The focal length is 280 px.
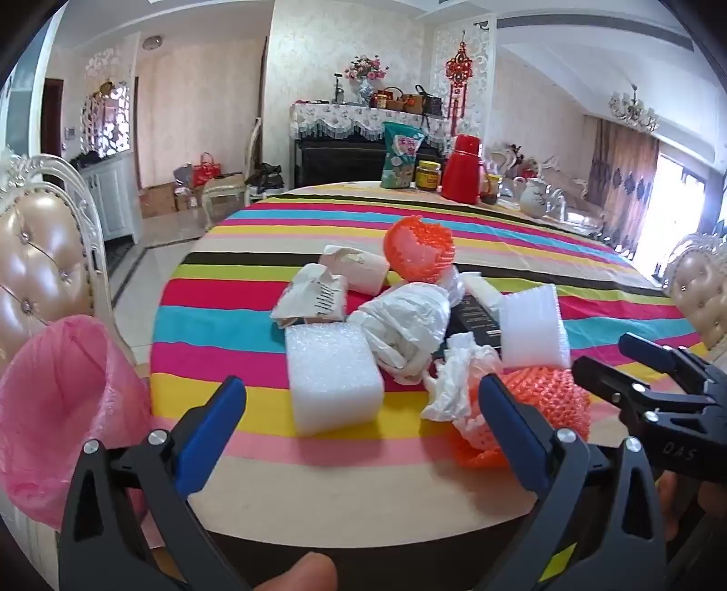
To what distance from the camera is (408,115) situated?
7.487 ft

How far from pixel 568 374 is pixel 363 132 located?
8.587ft

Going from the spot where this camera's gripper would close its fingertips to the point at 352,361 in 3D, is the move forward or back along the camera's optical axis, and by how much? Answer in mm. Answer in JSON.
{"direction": "forward", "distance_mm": 59}

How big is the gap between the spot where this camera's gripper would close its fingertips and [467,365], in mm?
92

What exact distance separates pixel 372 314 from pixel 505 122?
430.9 cm

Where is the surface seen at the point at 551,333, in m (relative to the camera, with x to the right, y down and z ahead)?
(0.145, 0.026, 0.179)

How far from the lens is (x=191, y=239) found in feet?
7.71

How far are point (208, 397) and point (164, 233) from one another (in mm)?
3177

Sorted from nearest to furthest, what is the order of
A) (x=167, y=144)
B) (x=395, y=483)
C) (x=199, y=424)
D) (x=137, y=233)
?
(x=199, y=424), (x=395, y=483), (x=137, y=233), (x=167, y=144)

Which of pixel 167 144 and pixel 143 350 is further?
pixel 167 144

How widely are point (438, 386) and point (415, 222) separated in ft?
0.51

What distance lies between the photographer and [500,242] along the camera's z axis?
1.900 ft

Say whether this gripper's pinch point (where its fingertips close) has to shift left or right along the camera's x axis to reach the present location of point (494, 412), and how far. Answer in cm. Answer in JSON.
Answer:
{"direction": "right", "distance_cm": 5.2}

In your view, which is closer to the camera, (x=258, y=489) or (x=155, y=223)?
(x=258, y=489)

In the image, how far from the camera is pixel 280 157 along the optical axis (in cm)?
238.7

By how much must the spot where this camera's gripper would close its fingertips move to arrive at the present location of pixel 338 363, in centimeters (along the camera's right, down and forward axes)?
(-1.6, 0.9, 5.5)

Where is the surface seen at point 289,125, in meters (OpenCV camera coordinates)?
(-0.694, -1.660, 2.249)

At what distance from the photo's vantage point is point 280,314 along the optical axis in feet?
0.87

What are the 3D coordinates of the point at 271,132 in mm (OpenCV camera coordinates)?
(-861, -1586, 2237)

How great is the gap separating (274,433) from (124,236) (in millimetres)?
3305

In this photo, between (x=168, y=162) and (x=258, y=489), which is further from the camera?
(x=168, y=162)

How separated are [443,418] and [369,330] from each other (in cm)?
9.1

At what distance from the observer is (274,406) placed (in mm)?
205

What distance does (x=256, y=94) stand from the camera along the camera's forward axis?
2868 mm

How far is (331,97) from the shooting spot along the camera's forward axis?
7.274 ft

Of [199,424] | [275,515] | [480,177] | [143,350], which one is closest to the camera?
[199,424]

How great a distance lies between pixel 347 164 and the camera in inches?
90.13
